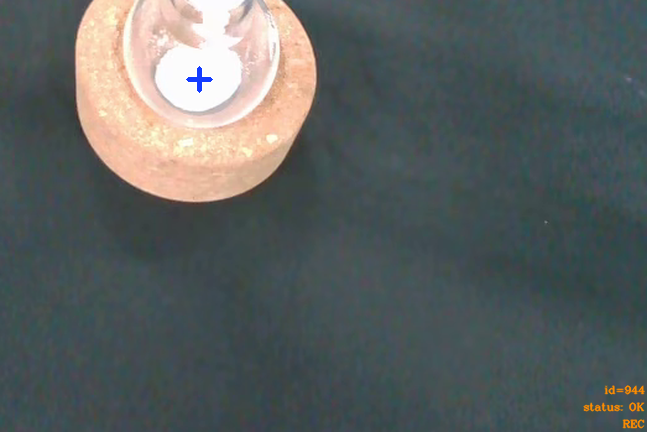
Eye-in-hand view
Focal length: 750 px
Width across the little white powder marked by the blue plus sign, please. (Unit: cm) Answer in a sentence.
The width across the little white powder marked by the blue plus sign works out to 2.8 centimeters.
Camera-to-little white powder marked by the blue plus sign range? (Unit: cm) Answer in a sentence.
The range from the camera to the little white powder marked by the blue plus sign is 23.7 centimeters.
